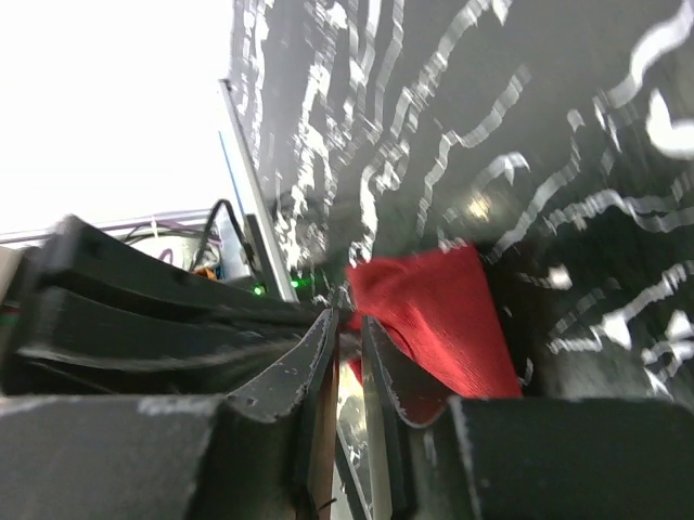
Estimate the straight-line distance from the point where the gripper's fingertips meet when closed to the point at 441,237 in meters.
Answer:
0.056

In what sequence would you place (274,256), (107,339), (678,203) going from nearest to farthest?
(678,203)
(107,339)
(274,256)

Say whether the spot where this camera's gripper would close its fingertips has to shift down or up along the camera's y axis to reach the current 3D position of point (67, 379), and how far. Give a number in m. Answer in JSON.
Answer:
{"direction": "down", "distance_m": 0.018}

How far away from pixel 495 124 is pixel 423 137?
0.041 metres

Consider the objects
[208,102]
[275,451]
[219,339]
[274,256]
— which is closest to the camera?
[275,451]

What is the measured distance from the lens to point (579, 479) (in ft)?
0.097

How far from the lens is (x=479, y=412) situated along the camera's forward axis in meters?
0.038

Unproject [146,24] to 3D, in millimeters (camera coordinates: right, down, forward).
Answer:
(-226, -266, 464)

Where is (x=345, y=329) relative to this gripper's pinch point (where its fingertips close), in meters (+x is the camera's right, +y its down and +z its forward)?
(-0.001, 0.009, 0.033)

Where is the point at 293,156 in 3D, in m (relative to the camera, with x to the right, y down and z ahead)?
(-0.045, -0.084, 0.331)

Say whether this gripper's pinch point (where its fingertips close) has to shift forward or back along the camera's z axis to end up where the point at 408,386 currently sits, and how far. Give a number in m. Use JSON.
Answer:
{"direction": "back", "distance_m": 0.067}

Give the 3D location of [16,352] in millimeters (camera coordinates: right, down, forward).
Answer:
(-101, 26, 126)

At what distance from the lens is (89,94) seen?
1.705ft

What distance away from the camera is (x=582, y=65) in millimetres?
108

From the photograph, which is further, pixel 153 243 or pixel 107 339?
pixel 153 243

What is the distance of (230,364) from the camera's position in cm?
16.4

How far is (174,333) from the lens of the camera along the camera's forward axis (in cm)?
15.5

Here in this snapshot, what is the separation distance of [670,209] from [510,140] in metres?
0.052

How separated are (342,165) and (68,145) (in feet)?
1.687

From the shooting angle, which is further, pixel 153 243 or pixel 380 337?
pixel 153 243

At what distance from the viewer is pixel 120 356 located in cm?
13.9

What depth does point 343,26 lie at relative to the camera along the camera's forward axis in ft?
0.727

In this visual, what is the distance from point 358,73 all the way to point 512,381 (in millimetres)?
163

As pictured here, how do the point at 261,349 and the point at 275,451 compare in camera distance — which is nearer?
the point at 275,451

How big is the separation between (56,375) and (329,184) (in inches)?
7.27

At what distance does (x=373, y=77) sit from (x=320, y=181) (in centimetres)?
9.7

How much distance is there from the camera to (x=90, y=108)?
53.8 cm
